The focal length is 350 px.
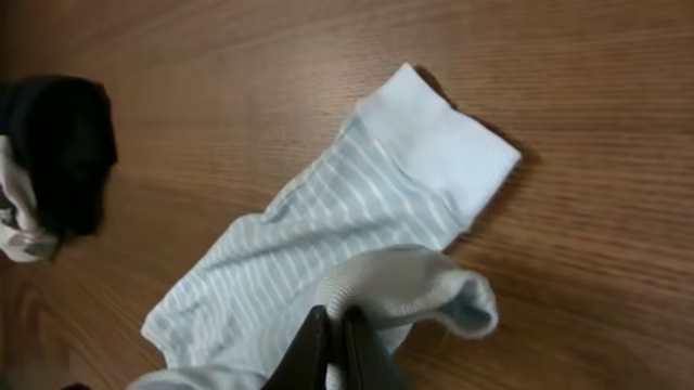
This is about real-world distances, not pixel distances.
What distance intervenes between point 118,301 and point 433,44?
0.38m

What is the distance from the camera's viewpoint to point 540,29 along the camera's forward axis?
0.442 ft

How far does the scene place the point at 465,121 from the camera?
0.15 metres

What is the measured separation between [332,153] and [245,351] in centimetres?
15.3

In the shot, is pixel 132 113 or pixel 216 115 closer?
pixel 216 115

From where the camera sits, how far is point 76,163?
0.34m

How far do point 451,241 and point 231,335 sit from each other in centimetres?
17.1

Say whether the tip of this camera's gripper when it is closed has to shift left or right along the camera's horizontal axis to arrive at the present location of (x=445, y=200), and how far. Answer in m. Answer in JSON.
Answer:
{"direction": "right", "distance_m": 0.044}

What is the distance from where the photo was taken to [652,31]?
0.381ft

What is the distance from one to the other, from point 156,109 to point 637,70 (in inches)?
12.46

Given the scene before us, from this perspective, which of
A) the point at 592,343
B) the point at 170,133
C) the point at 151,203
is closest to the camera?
the point at 592,343

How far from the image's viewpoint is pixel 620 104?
12.2 centimetres

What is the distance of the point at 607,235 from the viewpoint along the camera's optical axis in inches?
4.93

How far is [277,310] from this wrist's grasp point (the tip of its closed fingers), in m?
0.14

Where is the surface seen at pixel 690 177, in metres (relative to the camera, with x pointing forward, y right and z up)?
(0.113, 0.112, 0.005)

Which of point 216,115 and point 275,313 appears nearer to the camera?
point 275,313

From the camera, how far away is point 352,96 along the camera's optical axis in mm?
185

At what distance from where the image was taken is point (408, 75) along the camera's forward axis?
0.525ft

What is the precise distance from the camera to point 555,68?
0.433ft

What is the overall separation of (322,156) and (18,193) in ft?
1.10

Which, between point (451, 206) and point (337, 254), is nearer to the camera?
point (451, 206)

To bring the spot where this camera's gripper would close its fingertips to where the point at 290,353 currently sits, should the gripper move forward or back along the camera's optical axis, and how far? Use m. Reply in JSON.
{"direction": "back", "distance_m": 0.028}

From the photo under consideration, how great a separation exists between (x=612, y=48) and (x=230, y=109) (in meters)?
0.21

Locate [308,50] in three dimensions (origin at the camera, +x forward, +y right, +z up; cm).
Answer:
(20.1, -2.0, 8.2)

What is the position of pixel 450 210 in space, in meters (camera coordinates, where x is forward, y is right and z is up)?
(0.150, 0.045, -0.007)

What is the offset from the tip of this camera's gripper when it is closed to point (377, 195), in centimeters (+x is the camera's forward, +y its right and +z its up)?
(7.5, 1.7, 3.4)

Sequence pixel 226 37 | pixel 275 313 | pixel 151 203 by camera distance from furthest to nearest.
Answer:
pixel 151 203, pixel 226 37, pixel 275 313
